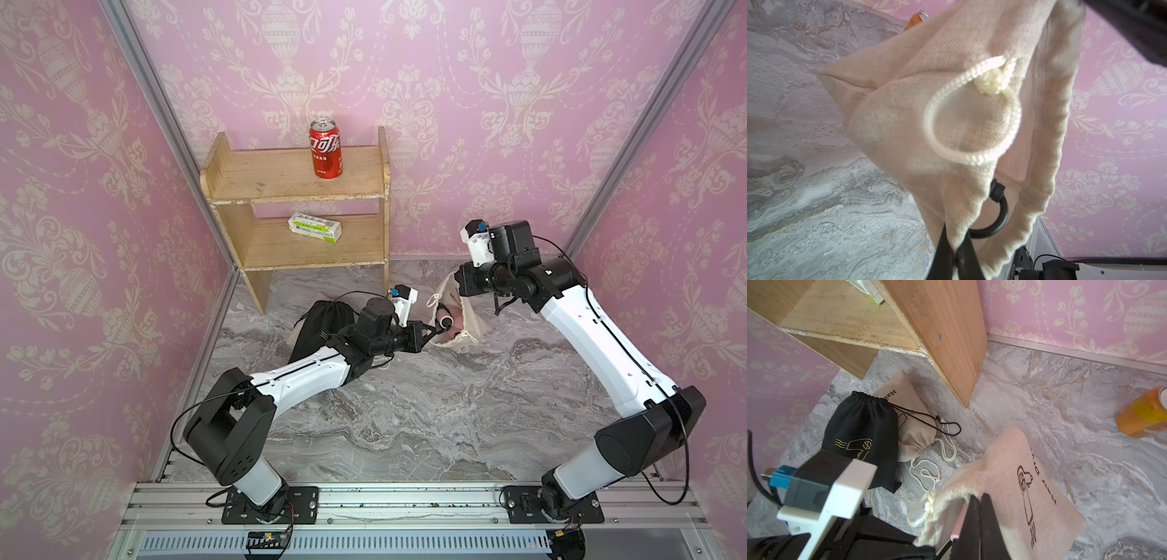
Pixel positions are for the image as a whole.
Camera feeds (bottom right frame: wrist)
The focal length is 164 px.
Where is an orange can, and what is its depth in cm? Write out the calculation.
Position in the image: (1159, 412)
Edge pixels: (1152, 389), (1165, 430)
Span in the image = sqrt((1165 - 1152)^2 + (430 - 389)^2) = 43 px
Real span: about 6.7 cm
Depth = focal length * real span / span in the image = 164 * 6.7 / 43 = 25.6 cm
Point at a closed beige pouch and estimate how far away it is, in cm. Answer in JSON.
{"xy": [912, 422], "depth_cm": 38.7}
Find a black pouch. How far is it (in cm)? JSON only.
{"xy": [862, 434], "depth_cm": 35.1}
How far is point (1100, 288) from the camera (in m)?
0.311
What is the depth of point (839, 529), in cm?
15.8
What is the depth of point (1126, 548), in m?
0.292
